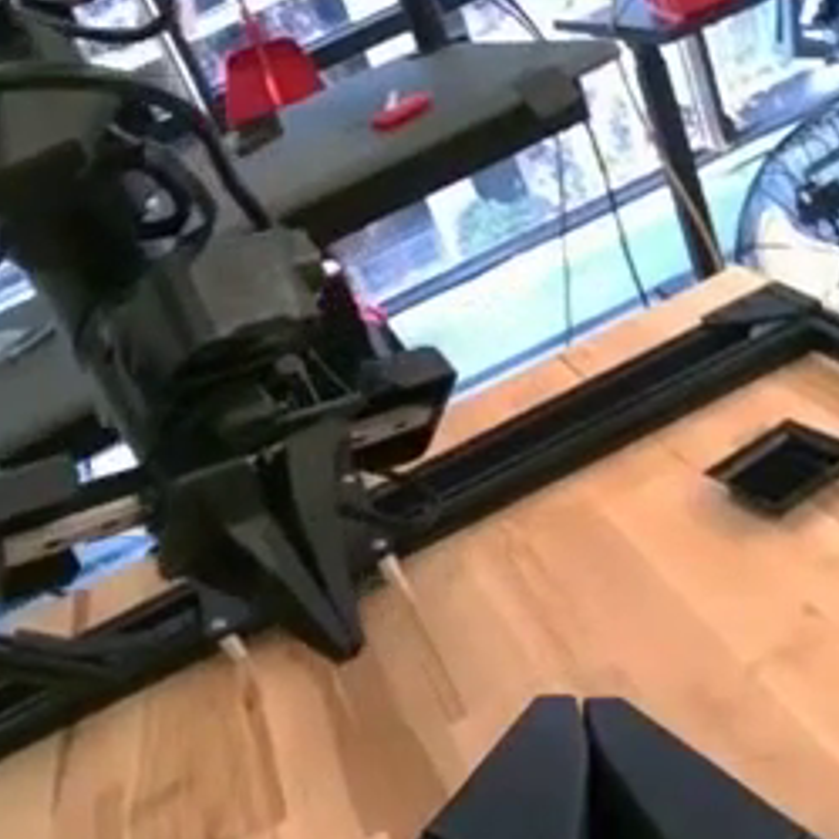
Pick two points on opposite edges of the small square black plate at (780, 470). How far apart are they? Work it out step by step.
Actual size ~ 6.3 cm
Edges: (736, 497), (830, 438)
Apparent size = sqrt((830 - 736)**2 + (497 - 438)**2) = 111 px
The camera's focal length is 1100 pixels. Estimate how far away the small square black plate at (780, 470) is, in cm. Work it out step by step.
Distance = focal length * actual size / apparent size = 1100 * 6.3 / 111 = 62.4 cm
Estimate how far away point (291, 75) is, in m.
2.588
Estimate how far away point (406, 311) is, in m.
3.548
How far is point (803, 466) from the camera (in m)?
0.592
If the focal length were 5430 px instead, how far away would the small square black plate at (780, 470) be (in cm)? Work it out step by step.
Distance = focal length * actual size / apparent size = 5430 * 6.3 / 111 = 308.2 cm
